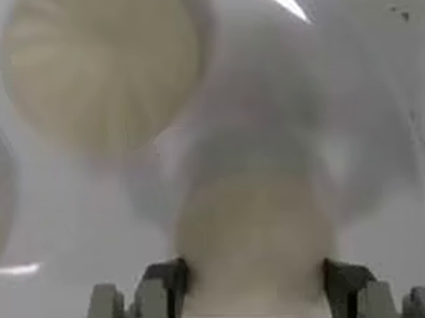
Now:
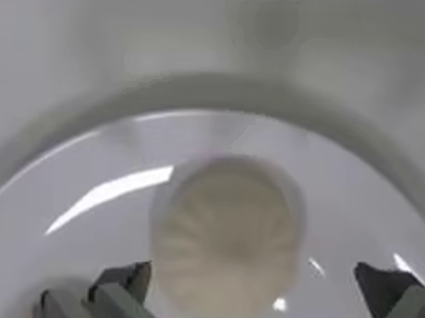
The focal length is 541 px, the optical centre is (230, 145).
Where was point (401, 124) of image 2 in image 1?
out of view
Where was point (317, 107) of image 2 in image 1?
out of view
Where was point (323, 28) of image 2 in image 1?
out of view
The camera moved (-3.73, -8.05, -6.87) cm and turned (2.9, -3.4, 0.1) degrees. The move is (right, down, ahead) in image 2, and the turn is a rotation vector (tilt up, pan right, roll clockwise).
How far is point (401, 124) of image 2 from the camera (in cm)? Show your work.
Same point in image 1: out of view, so can't triangulate
Depth by eye ≈ 32.9 cm
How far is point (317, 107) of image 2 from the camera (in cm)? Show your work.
Same point in image 1: out of view, so can't triangulate
Depth by eye ≈ 32.4 cm
